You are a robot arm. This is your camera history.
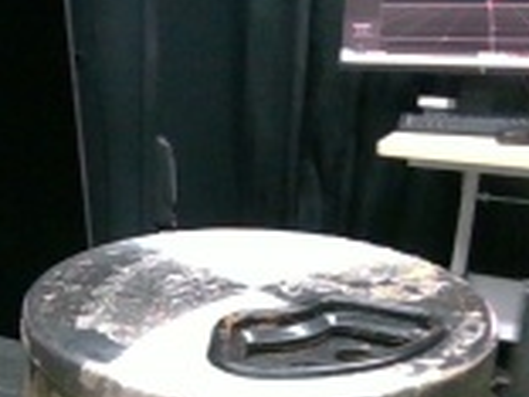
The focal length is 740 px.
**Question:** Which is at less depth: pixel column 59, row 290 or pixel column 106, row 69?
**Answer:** pixel column 59, row 290

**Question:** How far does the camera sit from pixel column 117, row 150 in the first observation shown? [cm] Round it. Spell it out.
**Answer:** one hundred fifty-one centimetres

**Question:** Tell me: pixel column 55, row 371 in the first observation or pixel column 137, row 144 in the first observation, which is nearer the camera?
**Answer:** pixel column 55, row 371 in the first observation

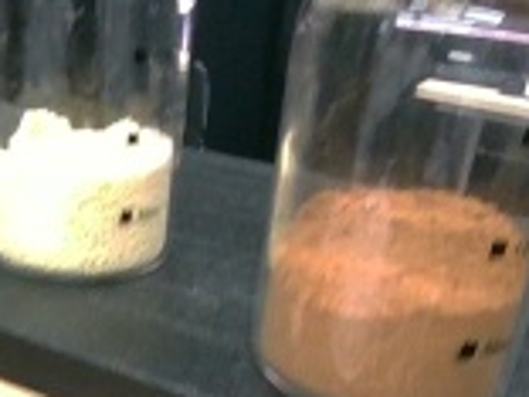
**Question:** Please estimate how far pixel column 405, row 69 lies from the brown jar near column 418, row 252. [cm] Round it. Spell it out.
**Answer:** three centimetres

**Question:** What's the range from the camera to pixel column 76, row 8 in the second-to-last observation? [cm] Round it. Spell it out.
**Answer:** one hundred forty-seven centimetres

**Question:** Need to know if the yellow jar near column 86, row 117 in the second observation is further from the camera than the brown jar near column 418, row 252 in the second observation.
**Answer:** yes

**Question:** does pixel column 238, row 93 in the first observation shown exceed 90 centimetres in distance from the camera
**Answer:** yes

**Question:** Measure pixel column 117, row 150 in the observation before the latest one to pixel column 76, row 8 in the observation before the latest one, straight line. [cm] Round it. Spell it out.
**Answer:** twenty-nine centimetres

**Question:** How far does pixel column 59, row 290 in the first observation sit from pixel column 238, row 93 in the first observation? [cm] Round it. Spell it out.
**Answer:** one hundred ninety-five centimetres

